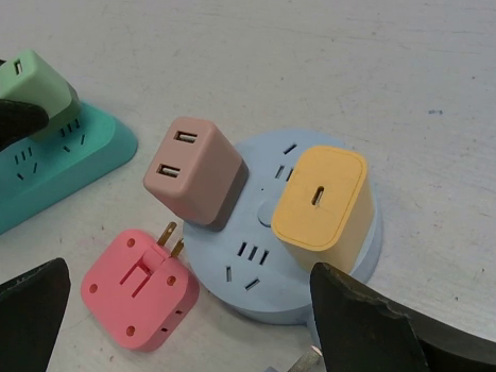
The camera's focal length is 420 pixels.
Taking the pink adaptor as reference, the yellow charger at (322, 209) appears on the right side in the photo.
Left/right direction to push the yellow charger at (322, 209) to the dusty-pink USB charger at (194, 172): left.
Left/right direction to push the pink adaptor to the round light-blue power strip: right.
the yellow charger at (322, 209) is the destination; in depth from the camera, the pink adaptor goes closer
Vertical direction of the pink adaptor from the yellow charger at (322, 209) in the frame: down
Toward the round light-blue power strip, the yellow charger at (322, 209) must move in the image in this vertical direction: down.
